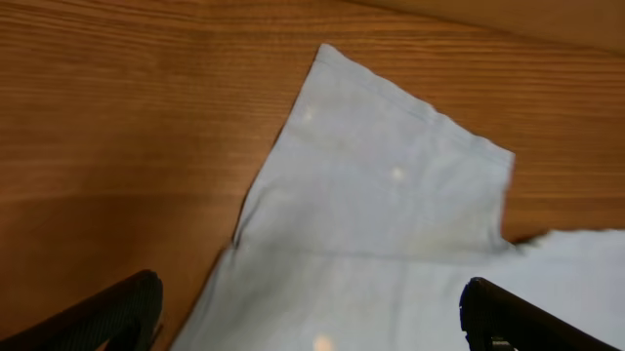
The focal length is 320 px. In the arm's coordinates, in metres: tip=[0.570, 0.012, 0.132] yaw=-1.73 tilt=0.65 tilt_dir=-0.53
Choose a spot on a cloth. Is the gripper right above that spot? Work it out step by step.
Cloth: at (367, 237)
Where the gripper would land: (262, 249)
Error right in the image ≈ 0.080 m
Error up in the image ≈ 0.009 m
Image right, in the arm's axes = (cos(yaw), sin(yaw)) = (cos(-1.73), sin(-1.73)) = (-0.159, -0.987)
Image up, in the arm's axes = (-sin(yaw), cos(yaw)) = (0.987, -0.159)
Move = error right × image right + error up × image up = 0.080 × (-0.159, -0.987) + 0.009 × (0.987, -0.159) = (-0.004, -0.080) m
Goal = tip + move = (0.570, 0.012) + (-0.004, -0.080) = (0.566, -0.068) m
Distance to move = √((-0.004)² + (-0.080)²) = 0.080 m
Lined up (within 0.02 m)? 0.080 ≥ 0.02, so no
